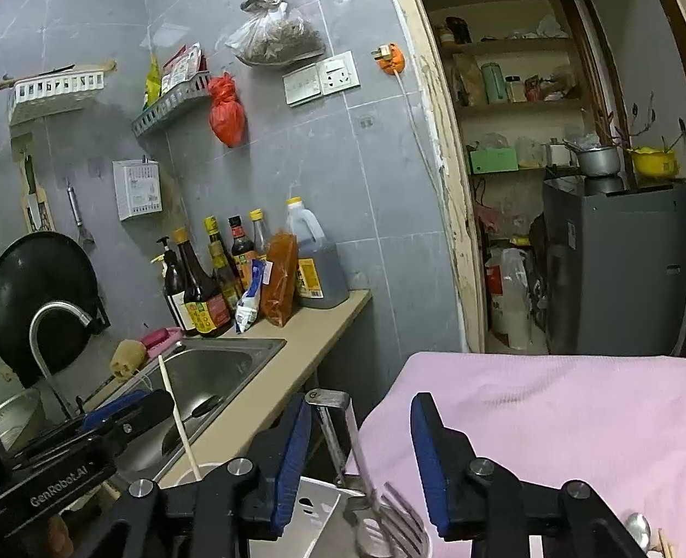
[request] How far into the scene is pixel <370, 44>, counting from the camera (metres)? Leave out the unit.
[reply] 0.576
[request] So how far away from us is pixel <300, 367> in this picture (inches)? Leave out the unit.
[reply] 21.2
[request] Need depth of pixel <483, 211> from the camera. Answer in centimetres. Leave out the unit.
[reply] 164.3
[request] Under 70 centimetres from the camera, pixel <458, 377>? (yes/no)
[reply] Yes
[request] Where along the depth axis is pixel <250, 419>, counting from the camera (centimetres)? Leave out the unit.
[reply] 43.3
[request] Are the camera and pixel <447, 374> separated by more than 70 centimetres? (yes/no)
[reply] No
